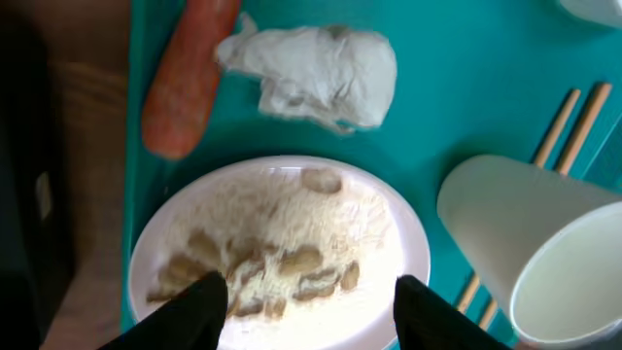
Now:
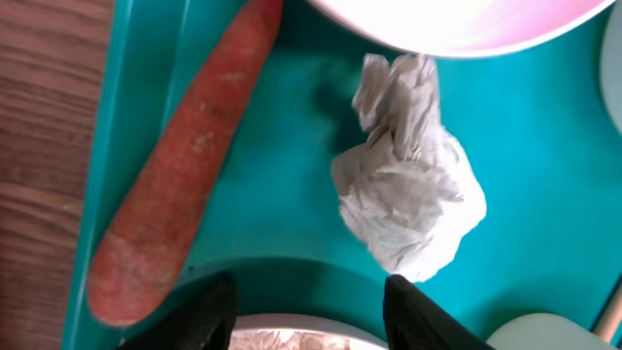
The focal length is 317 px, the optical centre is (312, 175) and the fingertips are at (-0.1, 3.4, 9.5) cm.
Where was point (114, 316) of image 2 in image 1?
[165, 148]
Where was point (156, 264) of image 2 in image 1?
[194, 108]
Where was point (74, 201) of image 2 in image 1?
[117, 72]
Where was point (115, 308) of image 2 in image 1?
[166, 142]
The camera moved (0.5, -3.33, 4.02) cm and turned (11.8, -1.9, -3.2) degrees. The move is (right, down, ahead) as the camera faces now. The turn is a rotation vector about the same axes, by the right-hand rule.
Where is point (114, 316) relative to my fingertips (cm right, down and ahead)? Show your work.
In image 1: (165, 148)
Lens distortion: small
With the camera's turn undone = (165, 148) rotated by (-11.8, 1.9, 3.2) degrees = (177, 206)
Disparity in y = 206 - 316 = -110 px
Pixels from centre = 206 - 175 = 31 px
Depth = (focal length * move down - pixels from centre * move ahead) / disparity = (317 * (-3.33) - 31 * 4.02) / (-110) = (-1055.61 - 124.62) / (-110) = -1180.23 / (-110) = 10.7 cm
Right of the camera = (x - centre x) * depth / focal length = (114 - 312) * 10.7 / 317 = -6.7 cm
Down from the camera = (y - centre y) * depth / focal length = (316 - 175) * 10.7 / 317 = 4.8 cm
Offset = (right, down, depth) - fingertips = (-6.7, 4.8, 10.7) - (-0.1, 3.4, 9.5) = (-6.6, 1.4, 1.2) cm
Is that point where the fingertips would close? no
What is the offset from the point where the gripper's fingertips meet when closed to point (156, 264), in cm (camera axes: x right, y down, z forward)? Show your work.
In image 1: (194, 108)
Lens distortion: small
With the camera's turn undone = (194, 108) rotated by (-11.8, 1.9, 3.2) degrees = (210, 169)
Disparity in y = 169 - 264 = -95 px
Pixels from centre = 169 - 175 = -6 px
Depth = (focal length * move down - pixels from centre * move ahead) / disparity = (317 * (-3.33) - (-6) * 4.02) / (-95) = (-1055.61 - (-24.12)) / (-95) = -1031.49 / (-95) = 10.9 cm
Right of the camera = (x - centre x) * depth / focal length = (156 - 312) * 10.9 / 317 = -5.4 cm
Down from the camera = (y - centre y) * depth / focal length = (264 - 175) * 10.9 / 317 = 3.1 cm
Offset = (right, down, depth) - fingertips = (-5.4, 3.1, 10.9) - (-0.1, 3.4, 9.5) = (-5.3, -0.3, 1.4) cm
Is that point where the fingertips would close? no
